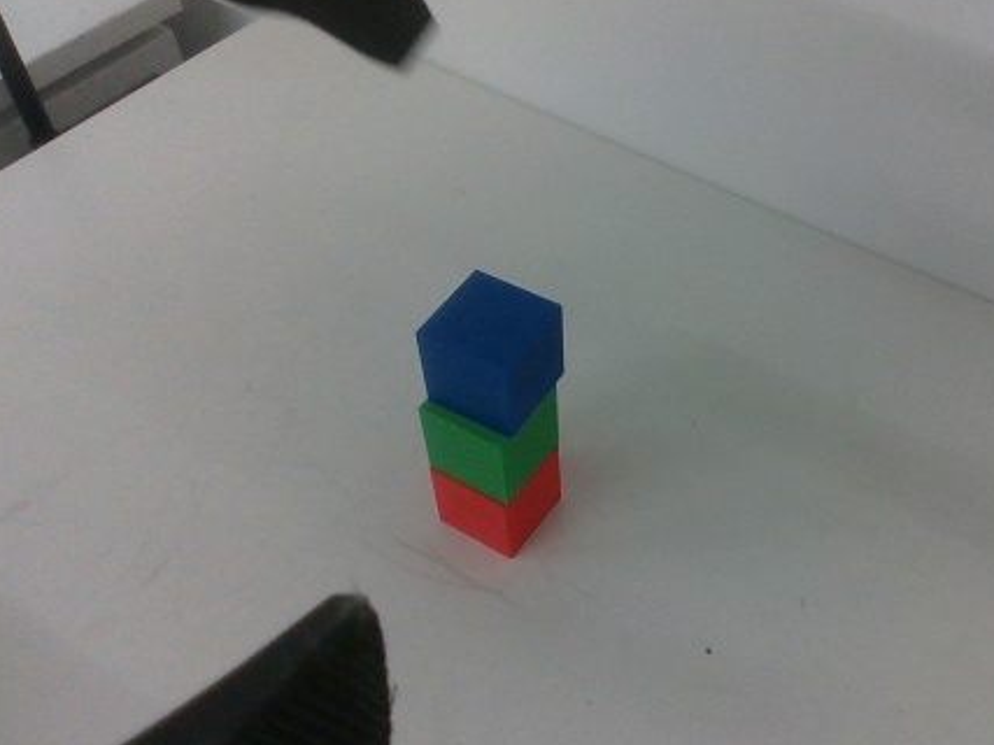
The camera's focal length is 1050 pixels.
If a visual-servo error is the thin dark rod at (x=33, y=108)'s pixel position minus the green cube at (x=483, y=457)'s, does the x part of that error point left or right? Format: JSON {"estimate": "left"}
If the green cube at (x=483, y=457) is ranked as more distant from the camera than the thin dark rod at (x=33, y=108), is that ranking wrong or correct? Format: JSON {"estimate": "wrong"}
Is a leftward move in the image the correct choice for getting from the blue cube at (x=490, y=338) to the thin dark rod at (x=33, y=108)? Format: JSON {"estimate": "yes"}
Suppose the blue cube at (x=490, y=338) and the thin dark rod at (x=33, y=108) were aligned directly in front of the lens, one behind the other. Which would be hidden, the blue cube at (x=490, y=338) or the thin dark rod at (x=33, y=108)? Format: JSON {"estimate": "the thin dark rod"}
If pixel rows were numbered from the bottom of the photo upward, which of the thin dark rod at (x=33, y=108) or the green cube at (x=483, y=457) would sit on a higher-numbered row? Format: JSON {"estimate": "the thin dark rod"}
